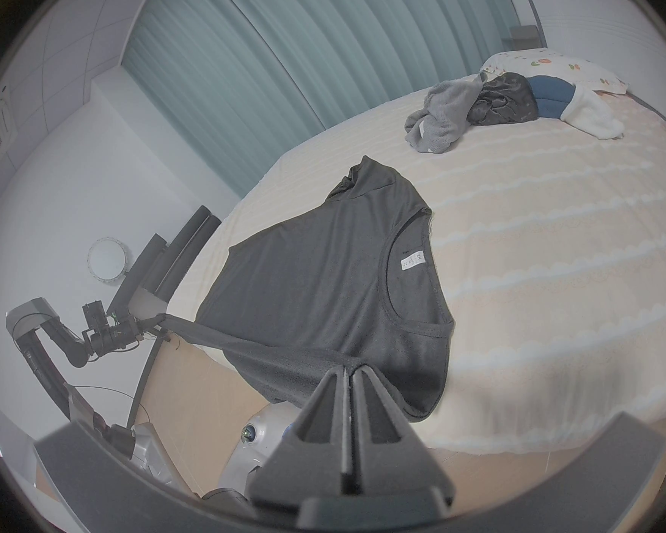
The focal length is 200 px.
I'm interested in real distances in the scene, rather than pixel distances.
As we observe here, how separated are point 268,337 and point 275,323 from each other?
0.03 metres

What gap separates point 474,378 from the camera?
5.22 inches

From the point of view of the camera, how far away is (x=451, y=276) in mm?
201

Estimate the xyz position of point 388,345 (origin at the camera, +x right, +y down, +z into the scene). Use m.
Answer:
(0.057, 0.083, 0.193)

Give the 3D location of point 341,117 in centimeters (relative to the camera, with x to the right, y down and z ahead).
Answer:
(5.9, -122.1, 137.4)

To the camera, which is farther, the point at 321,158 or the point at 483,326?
the point at 321,158

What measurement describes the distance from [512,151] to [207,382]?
1644 mm

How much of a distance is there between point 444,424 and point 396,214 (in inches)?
11.33

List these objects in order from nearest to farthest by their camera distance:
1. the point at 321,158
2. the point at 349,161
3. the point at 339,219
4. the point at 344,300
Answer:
the point at 344,300, the point at 339,219, the point at 349,161, the point at 321,158

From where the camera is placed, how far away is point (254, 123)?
5.255ft

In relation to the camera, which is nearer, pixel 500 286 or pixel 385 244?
pixel 500 286

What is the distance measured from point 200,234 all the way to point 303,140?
1581 millimetres

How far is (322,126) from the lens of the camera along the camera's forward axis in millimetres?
1489

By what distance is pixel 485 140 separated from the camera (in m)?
0.29

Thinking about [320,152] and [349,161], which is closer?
[349,161]

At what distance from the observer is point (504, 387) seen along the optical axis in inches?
4.48

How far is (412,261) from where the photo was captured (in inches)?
9.33

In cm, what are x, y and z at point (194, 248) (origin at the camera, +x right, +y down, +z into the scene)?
(-160.7, -20.3, 201.7)

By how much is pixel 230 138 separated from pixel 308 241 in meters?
2.23

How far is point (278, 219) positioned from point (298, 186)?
7.29 inches

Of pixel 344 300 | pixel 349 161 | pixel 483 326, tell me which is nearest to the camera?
pixel 483 326

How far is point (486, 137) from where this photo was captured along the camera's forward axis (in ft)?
0.97

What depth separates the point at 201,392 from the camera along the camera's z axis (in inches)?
38.62
